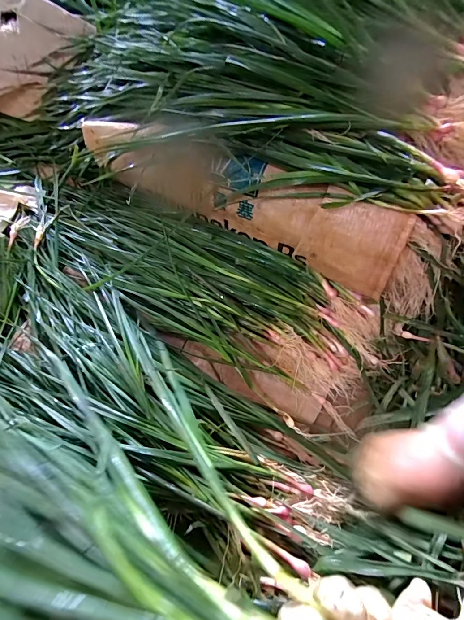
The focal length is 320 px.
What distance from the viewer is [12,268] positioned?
0.55 metres

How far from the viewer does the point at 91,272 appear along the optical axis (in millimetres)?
578

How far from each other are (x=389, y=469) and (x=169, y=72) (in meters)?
0.59

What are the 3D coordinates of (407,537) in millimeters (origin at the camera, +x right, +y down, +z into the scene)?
(190, 246, 352)

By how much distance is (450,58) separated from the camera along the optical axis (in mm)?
433

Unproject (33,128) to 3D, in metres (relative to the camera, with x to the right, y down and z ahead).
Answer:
(-0.441, -0.403, 0.722)

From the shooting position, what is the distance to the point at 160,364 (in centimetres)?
49.5

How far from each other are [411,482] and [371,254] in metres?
0.27

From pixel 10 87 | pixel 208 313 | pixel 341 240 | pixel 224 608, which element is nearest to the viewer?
pixel 224 608

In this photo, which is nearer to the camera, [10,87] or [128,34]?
[128,34]

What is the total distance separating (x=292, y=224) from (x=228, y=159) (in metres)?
0.13

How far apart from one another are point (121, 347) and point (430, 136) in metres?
0.51

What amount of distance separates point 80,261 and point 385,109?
1.764 feet

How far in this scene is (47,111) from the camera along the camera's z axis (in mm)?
680

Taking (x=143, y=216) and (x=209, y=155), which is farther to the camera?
(x=143, y=216)

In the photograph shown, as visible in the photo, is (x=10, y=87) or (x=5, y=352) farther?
(x=10, y=87)

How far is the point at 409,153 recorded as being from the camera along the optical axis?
15.49 inches

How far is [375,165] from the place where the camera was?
413 mm

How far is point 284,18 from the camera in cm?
40.4

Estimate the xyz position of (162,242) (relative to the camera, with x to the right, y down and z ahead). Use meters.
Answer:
(-0.119, -0.116, 0.555)

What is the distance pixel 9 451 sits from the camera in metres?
0.40

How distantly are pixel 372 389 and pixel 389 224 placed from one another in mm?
237

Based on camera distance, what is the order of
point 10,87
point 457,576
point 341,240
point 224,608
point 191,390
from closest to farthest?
point 224,608 < point 457,576 < point 341,240 < point 191,390 < point 10,87
